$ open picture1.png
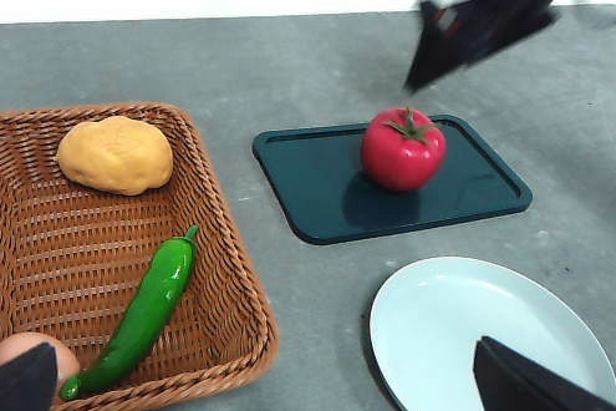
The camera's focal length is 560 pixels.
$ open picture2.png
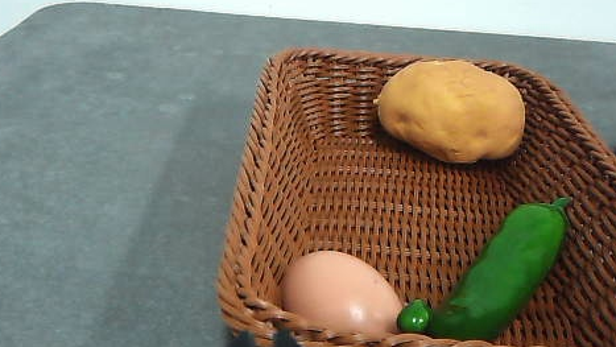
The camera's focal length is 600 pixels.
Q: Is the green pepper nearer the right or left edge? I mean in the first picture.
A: Left.
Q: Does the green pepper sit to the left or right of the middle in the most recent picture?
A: Right.
